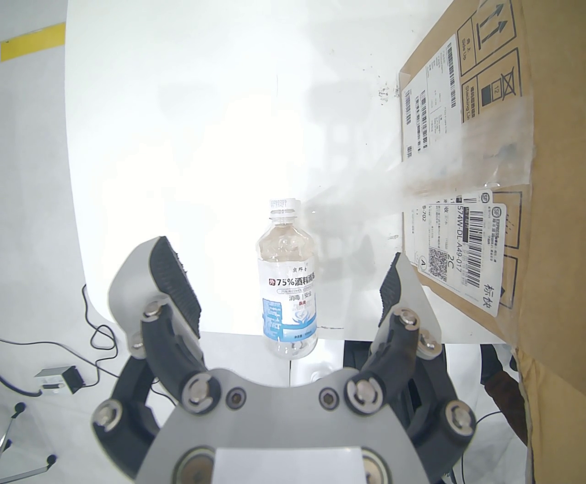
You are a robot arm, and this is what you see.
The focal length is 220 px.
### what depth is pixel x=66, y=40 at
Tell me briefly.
Pixel x=66, y=40 is at a depth of 0.247 m.

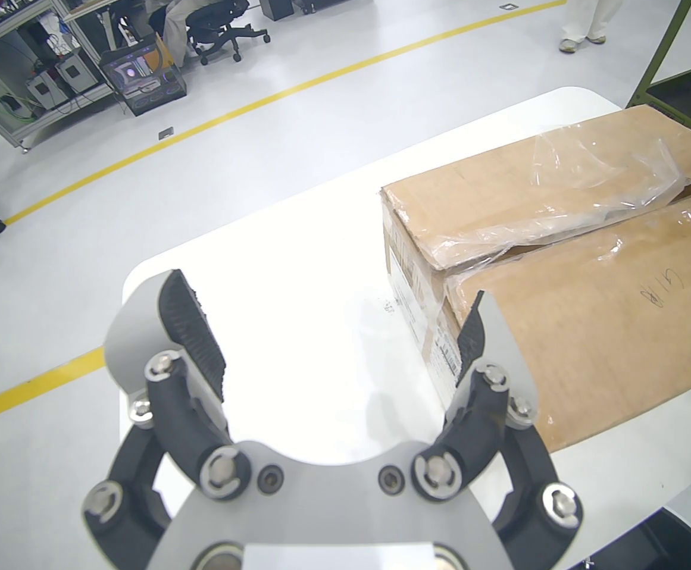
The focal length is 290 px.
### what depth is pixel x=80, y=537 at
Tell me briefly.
Pixel x=80, y=537 is at a depth of 0.834 m.

